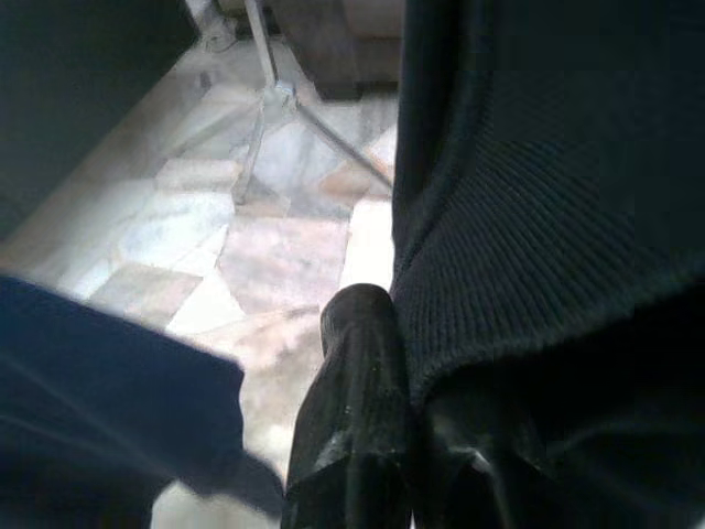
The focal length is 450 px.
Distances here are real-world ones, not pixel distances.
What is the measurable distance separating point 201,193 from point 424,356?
47.67 inches

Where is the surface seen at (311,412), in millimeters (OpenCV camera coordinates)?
(-6, 21, 63)

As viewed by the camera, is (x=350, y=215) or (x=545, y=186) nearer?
(x=545, y=186)

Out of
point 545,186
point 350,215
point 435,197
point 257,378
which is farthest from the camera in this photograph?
point 350,215

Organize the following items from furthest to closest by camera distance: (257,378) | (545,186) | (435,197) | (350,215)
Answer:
(350,215)
(257,378)
(435,197)
(545,186)

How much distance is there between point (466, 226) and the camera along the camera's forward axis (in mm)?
71

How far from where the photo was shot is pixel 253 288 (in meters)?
0.95

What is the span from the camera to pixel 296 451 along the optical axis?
61mm

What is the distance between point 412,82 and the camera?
0.296 feet

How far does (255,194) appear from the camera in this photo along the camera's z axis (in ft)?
3.71

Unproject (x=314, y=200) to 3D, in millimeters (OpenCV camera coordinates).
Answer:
(-99, -161, 1077)

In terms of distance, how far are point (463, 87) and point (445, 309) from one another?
0.04 meters

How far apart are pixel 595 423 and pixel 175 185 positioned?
1.29 m

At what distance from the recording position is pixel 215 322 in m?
0.91

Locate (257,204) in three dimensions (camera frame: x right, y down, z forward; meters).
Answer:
(-0.245, -0.155, 1.108)

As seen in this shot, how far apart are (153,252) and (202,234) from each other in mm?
125

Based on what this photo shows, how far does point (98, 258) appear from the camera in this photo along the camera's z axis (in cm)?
110.1

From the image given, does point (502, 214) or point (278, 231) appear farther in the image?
point (278, 231)

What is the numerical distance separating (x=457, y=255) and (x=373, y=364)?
0.02m

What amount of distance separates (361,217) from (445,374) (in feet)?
3.14

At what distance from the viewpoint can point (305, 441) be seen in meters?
0.06

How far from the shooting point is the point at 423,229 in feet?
0.29
